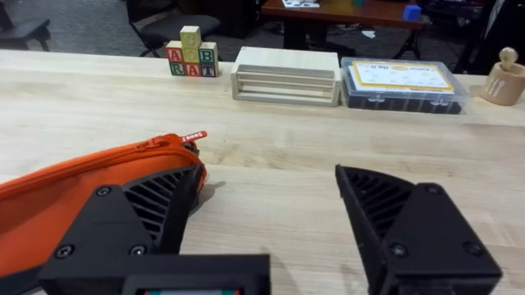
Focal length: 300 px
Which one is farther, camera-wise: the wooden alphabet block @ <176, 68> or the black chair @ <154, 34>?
The black chair.
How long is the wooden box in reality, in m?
About 0.180 meters.
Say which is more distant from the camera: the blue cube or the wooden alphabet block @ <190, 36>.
The blue cube.
